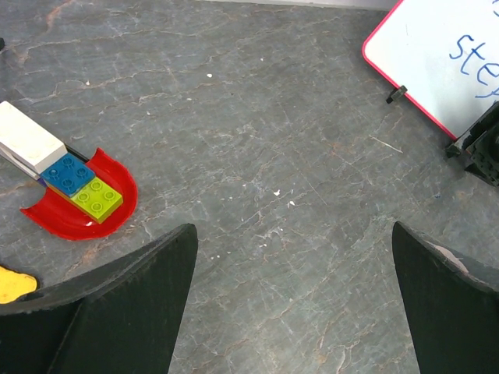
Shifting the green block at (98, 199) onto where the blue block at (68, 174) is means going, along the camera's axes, 2.3 cm left, 2.3 cm up and 1.1 cm back.
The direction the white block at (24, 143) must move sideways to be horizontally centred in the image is right.
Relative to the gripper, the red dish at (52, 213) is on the left.
